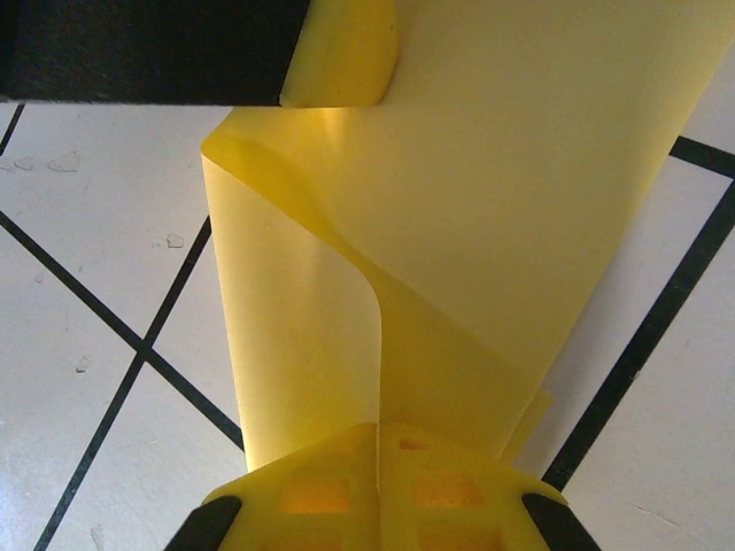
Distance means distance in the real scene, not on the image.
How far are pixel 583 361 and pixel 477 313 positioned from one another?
21 millimetres

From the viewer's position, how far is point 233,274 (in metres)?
0.11

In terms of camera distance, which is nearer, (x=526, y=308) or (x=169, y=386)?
(x=526, y=308)

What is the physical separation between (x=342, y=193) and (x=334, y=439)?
54mm

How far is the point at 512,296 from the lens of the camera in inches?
3.51

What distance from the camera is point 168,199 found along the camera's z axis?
0.13 meters

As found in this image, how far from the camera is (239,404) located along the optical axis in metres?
0.11

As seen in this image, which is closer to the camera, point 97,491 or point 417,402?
point 417,402

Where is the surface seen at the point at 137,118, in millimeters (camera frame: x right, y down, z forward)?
(-69, -49, 136)

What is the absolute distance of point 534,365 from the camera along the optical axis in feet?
0.28

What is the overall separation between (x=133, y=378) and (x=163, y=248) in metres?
0.04

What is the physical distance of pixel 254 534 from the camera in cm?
5.7

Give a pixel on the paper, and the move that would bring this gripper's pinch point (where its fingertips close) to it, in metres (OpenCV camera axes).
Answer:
(334, 311), offset (-0.009, -0.027, 0.010)

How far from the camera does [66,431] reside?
0.437 ft

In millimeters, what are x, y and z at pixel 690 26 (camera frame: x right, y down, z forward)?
(59, -46, 82)

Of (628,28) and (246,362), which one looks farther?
(246,362)

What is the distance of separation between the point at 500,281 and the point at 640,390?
31 mm

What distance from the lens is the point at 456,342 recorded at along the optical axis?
0.303 ft
